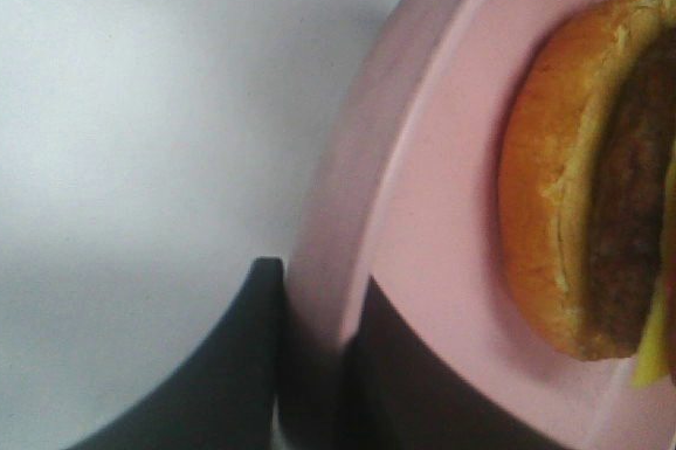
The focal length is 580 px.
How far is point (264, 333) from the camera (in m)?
0.086
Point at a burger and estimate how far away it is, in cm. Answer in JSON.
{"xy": [583, 193], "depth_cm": 13.3}
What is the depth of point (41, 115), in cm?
20.0
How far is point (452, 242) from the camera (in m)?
0.141
